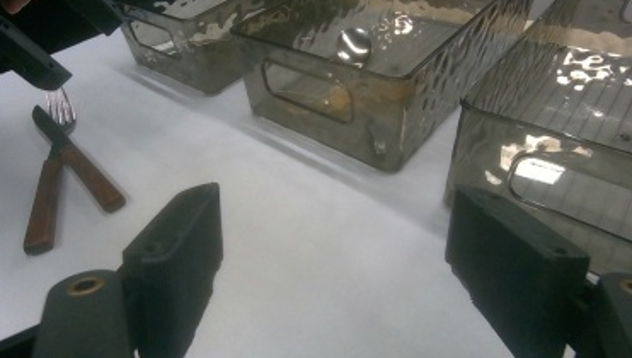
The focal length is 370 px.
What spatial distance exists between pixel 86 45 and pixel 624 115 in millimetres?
588

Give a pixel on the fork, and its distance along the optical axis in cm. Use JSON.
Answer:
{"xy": [63, 108], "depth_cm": 35.6}

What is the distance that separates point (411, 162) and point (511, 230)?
199 mm

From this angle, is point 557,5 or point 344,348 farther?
point 557,5

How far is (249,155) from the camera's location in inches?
11.54

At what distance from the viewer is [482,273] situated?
87 millimetres

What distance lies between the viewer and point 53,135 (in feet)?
1.050

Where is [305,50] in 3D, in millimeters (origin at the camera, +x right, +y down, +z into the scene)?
(-10, -125, 362)

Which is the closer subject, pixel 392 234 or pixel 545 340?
pixel 545 340

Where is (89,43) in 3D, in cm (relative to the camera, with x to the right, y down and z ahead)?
(-30.6, -18.3, 48.6)

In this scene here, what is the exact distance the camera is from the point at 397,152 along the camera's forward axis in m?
0.253

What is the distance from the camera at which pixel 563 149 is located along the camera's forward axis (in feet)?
0.554

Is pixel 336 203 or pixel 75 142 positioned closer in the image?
pixel 336 203

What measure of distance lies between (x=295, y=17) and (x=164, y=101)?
152 mm

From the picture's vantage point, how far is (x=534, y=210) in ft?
0.640

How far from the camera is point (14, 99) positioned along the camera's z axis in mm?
392

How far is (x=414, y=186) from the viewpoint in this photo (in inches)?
10.05

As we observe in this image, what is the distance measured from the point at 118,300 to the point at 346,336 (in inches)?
5.83
